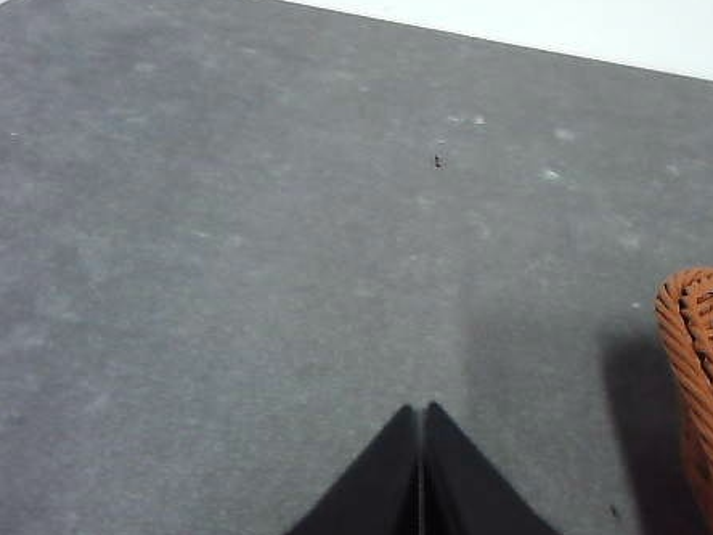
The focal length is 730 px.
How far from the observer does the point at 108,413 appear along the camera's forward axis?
27.7cm

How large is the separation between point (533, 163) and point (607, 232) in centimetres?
8.8

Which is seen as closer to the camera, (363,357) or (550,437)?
(550,437)

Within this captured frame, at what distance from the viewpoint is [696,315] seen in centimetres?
25.0

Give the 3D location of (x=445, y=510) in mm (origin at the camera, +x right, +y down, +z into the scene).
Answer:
(11, 30, 91)

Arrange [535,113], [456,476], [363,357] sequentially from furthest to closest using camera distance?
[535,113], [363,357], [456,476]

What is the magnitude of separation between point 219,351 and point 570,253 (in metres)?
0.208

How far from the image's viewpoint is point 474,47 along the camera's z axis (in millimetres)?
692

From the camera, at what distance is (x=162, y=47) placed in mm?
577

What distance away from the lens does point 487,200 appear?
0.445 m

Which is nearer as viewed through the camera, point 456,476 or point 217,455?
point 456,476

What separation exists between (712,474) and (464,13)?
1.928 feet

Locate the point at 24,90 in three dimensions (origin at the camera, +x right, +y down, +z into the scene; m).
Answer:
(-0.206, -0.111, 0.480)

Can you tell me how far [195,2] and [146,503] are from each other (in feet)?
1.777

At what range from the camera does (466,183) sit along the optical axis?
18.12 inches

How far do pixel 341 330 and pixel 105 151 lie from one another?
0.634 ft

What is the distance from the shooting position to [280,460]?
267 mm

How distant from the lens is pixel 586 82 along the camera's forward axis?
0.656 m

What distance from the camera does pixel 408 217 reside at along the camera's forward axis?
0.416 metres

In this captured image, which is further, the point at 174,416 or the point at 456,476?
the point at 174,416

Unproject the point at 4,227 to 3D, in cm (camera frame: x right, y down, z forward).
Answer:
(-16.4, -1.9, 36.1)

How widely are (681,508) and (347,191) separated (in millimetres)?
247

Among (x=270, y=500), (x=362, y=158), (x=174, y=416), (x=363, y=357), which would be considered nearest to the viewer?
(x=270, y=500)
